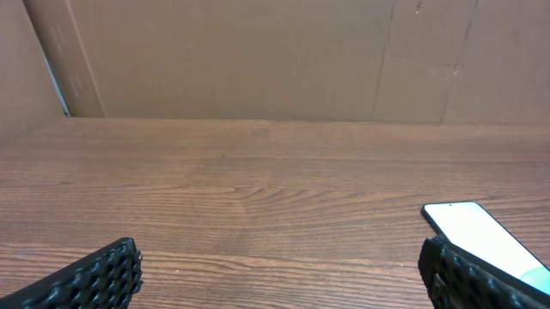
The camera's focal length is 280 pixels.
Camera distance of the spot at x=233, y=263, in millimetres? Roughly 293 mm.
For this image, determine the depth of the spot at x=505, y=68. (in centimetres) Its depth is about 53.7 cm.
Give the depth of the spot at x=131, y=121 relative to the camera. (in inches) 24.6 in.
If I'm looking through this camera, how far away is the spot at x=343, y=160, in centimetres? Looks like 46.7 cm.
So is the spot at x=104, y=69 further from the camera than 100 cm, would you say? no
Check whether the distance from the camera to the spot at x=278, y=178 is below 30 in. yes
